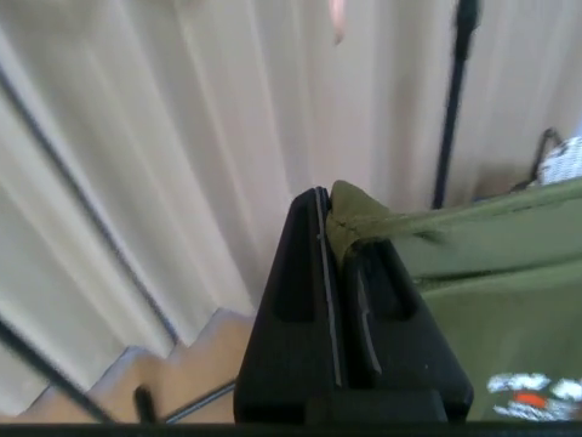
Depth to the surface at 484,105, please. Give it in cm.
The surface at 484,105 sits about 103.2 cm away.
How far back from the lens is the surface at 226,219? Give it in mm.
It's roughly 918 mm from the lens.
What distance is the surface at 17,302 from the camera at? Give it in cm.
80.8 cm.
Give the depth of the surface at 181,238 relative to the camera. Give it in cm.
93.5 cm from the camera.
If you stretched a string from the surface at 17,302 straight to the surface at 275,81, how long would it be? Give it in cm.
They're about 69.2 cm apart.
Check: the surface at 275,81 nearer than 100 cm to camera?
Yes
